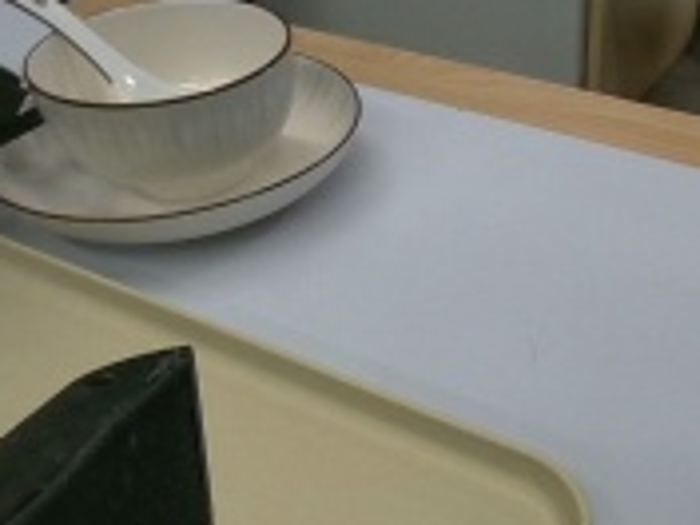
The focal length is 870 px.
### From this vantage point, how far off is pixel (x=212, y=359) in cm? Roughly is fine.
34 centimetres.

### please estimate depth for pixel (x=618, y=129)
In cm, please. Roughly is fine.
49 centimetres.

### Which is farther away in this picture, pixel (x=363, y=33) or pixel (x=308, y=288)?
Pixel (x=363, y=33).

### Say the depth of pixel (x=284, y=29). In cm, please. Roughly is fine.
41 centimetres.

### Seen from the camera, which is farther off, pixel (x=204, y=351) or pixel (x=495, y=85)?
Pixel (x=495, y=85).

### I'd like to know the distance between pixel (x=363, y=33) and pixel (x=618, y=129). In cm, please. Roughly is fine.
131 centimetres.

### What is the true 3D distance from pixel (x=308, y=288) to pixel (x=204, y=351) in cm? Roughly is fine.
5 centimetres.

